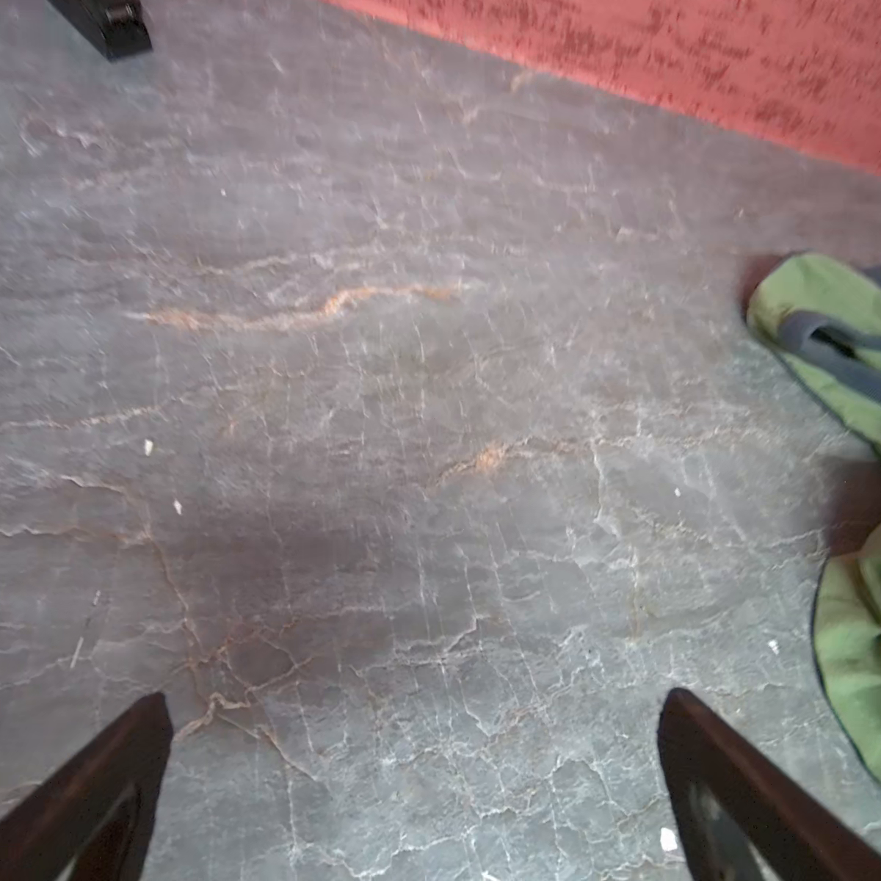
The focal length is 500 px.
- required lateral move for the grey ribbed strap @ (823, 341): Right
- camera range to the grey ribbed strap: 327 millimeters
